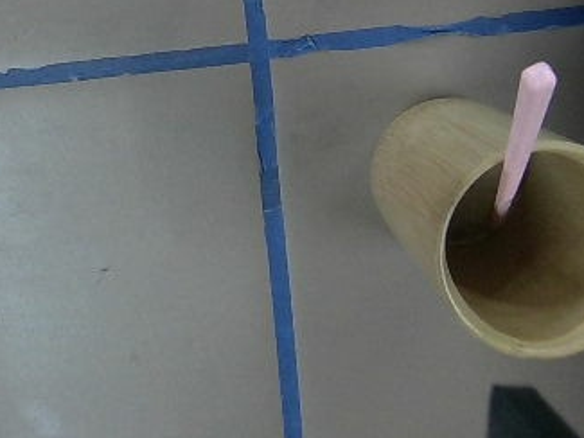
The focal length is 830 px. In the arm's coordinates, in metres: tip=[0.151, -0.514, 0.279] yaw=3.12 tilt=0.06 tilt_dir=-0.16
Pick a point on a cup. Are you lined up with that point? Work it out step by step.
Cup: pixel (545, 282)
Where the gripper would land: (225, 173)
Error right in the image ~ 0.136 m
Error up in the image ~ -0.035 m
Image right, in the arm's axes = (cos(yaw), sin(yaw)) = (cos(3.12), sin(3.12)) = (-1.000, 0.022)
Image up, in the arm's axes = (-sin(yaw), cos(yaw)) = (-0.022, -1.000)
Move = error right * image right + error up * image up = 0.136 * (-1.000, 0.022) + (-0.035) * (-0.022, -1.000) = (-0.135, 0.038) m
New position = tip + move = (0.151, -0.514) + (-0.135, 0.038) = (0.016, -0.476) m
Length of the move = sqrt((-0.135)**2 + 0.038**2) = 0.140 m
Lined up (within 0.02 m)? 0.140 >= 0.02, so no
